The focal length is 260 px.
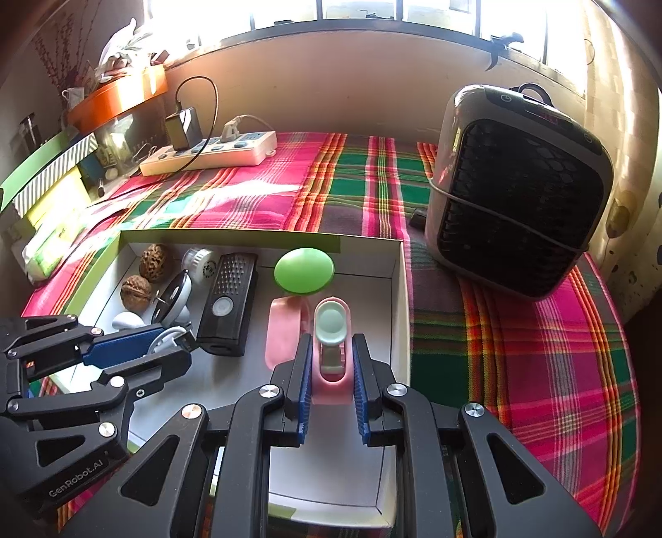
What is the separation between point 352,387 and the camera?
0.320 ft

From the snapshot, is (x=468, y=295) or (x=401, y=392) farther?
(x=468, y=295)

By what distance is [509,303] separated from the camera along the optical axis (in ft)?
0.505

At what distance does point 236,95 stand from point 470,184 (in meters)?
0.506

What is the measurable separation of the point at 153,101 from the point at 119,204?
0.296 m

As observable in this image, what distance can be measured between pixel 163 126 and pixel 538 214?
2.265 ft

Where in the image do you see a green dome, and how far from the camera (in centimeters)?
(304, 270), 13.6 centimeters

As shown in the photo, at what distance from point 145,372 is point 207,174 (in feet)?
0.943

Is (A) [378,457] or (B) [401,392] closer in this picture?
(B) [401,392]

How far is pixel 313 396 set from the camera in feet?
0.326

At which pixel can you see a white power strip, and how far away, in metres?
[211, 153], 0.298 metres

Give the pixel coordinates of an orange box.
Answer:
(120, 97)

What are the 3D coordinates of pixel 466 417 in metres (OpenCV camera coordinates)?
(0.042, 0.043, 0.061)

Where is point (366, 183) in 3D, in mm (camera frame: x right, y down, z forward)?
(40, -102, 261)

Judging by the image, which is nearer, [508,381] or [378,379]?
[378,379]

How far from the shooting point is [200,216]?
9.12 inches

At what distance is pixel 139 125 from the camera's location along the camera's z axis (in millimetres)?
364

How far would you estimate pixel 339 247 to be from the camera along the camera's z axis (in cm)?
15.5

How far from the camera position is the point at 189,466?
44 mm

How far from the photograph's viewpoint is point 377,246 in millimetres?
149
